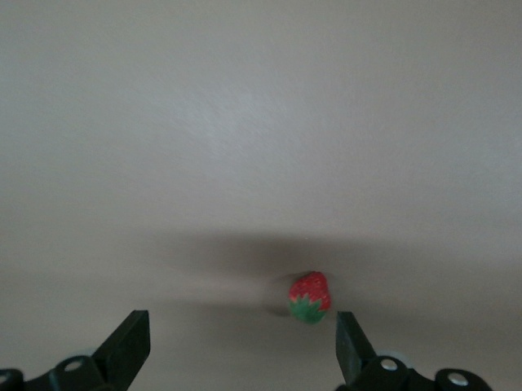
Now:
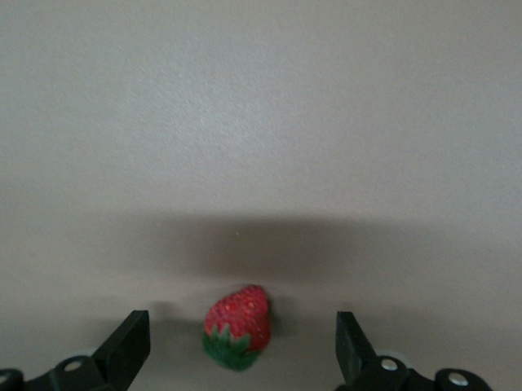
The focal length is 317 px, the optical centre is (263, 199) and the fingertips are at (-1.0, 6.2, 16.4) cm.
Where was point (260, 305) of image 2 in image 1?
[324, 282]
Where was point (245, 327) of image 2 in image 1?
[317, 295]
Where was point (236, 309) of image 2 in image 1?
[310, 284]
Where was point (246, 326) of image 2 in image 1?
[317, 294]
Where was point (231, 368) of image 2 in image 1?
[308, 321]
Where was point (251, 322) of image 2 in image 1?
[320, 292]
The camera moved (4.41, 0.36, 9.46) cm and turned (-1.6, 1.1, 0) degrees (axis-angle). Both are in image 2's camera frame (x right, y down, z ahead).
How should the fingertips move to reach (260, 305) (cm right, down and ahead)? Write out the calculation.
In image 1: (324, 282)
Lens distortion: small
Without the rotation = (324, 282) rotated by (1.6, -1.1, 0) degrees = (317, 272)
Shift in x = 317 - 260 = 57 px
Pixels from centre = 317 - 263 = 54 px
Depth = (focal length * move right - pixels from centre * move ahead) / shift = (317 * 4.41 - 54 * 9.46) / 57 = (1397.97 - 510.84) / 57 = 887.13 / 57 = 15.6 cm
Right of the camera = (x - centre x) * depth / focal length = (260 - 263) * 15.6 / 317 = -0.1 cm
Down from the camera = (y - centre y) * depth / focal length = (305 - 199) * 15.6 / 317 = 5.2 cm
Offset = (right, down, depth) - fingertips = (-0.1, 5.2, 15.6) - (-1.0, 6.2, 16.4) = (0.9, -1.0, -0.8) cm
Between the fingers? maybe
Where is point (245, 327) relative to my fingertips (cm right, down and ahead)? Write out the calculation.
In image 1: (317, 295)
Lens distortion: small
Without the rotation = (317, 295) rotated by (1.6, -1.1, 0) degrees = (310, 285)
Shift in x = 310 - 245 = 65 px
Pixels from centre = 310 - 263 = 47 px
Depth = (focal length * move right - pixels from centre * move ahead) / shift = (317 * 4.41 - 47 * 9.46) / 65 = (1397.97 - 444.62) / 65 = 953.35 / 65 = 14.7 cm
Right of the camera = (x - centre x) * depth / focal length = (245 - 263) * 14.7 / 317 = -0.8 cm
Down from the camera = (y - centre y) * depth / focal length = (327 - 199) * 14.7 / 317 = 5.9 cm
Offset = (right, down, depth) - fingertips = (-0.8, 5.9, 14.7) - (-1.0, 6.2, 16.4) = (0.2, -0.3, -1.7) cm
Between the fingers? yes
